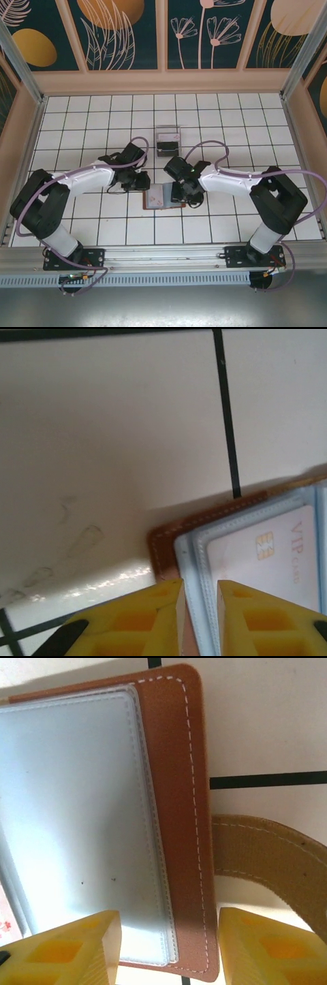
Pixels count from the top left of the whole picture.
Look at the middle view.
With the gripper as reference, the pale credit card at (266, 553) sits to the right.
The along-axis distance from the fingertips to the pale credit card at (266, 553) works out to 0.026 m.
